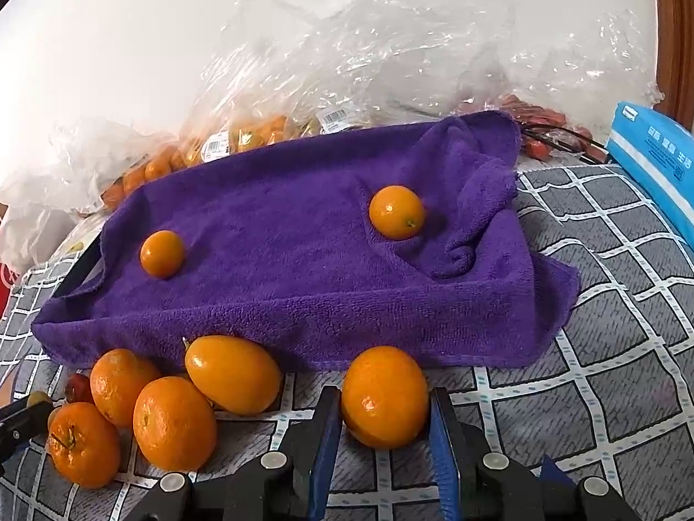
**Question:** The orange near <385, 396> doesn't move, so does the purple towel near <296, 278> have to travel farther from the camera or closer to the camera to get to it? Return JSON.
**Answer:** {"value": "closer"}

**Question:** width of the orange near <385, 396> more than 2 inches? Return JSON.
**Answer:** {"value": false}

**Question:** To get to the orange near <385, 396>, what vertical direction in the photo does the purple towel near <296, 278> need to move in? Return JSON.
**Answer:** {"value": "down"}

